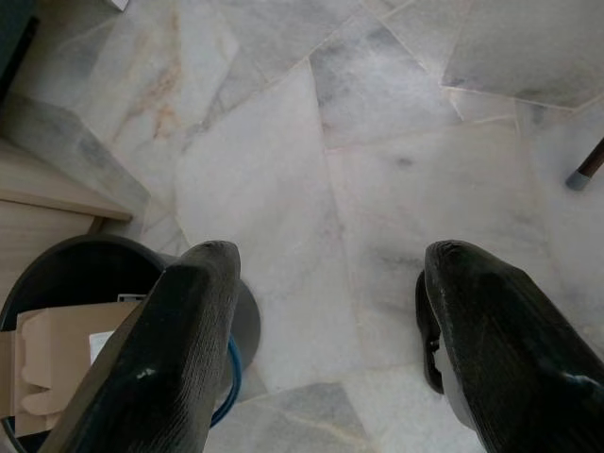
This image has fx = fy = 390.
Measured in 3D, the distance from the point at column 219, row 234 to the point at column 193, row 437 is 68.6 cm.
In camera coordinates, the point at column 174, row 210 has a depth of 77.6 cm.
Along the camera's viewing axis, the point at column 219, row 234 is 73.7 cm out.
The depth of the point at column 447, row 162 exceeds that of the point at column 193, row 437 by 57.7 cm.
